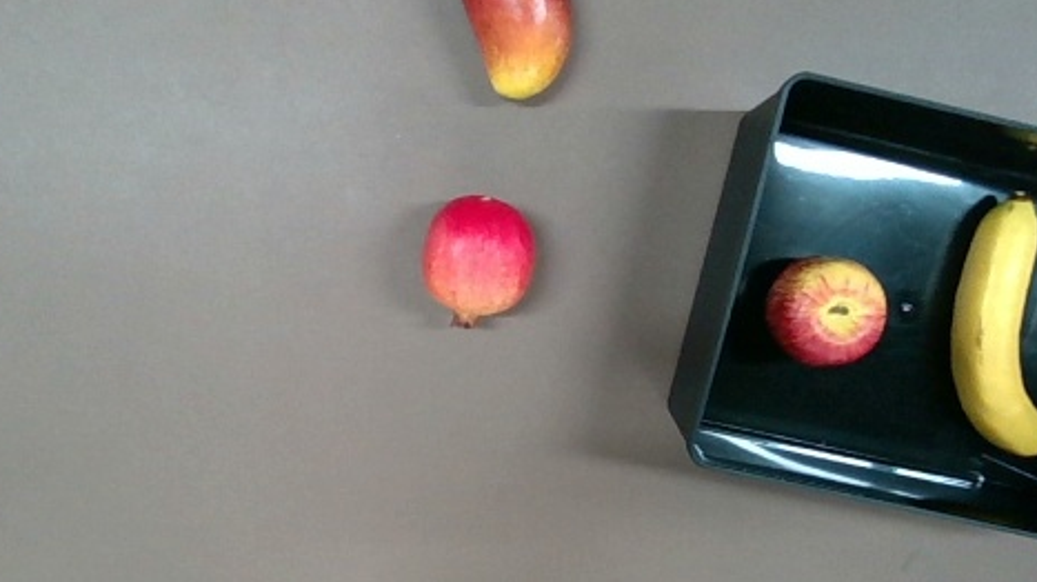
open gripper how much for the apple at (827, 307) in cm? ~7.5cm
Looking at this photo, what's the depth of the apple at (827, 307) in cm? ~55.2cm
